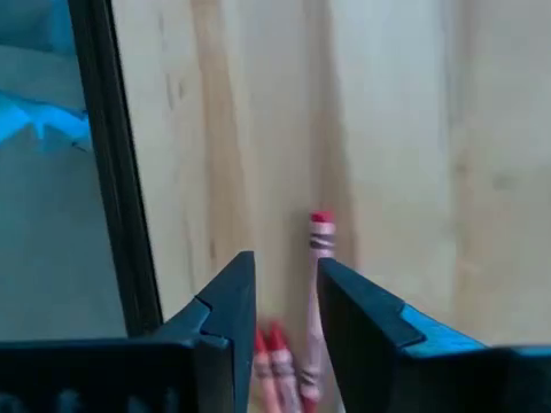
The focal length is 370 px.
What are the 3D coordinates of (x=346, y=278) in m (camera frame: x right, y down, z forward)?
(0.017, 0.017, 0.089)

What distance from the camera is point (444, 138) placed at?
0.14 m

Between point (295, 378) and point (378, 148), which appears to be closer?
point (378, 148)

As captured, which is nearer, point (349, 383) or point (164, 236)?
point (349, 383)

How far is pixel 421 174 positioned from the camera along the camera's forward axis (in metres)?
0.15

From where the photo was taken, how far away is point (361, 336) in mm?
75

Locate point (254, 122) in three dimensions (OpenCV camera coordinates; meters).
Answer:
(-0.009, -0.036, 0.159)

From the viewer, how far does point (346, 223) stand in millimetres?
157

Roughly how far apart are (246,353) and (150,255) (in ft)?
0.39

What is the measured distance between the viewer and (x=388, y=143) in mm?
150

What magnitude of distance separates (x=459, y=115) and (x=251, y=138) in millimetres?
82

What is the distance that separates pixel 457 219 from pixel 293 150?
0.07 meters

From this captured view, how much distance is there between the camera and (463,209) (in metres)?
0.15

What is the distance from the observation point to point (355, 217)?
156 millimetres

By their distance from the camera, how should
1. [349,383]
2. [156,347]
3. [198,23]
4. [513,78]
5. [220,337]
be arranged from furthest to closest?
1. [198,23]
2. [513,78]
3. [349,383]
4. [220,337]
5. [156,347]

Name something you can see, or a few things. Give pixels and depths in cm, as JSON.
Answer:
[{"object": "others", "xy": [284, 369], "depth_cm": 16.8}]

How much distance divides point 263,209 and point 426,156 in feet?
0.23

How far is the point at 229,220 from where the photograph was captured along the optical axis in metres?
0.17
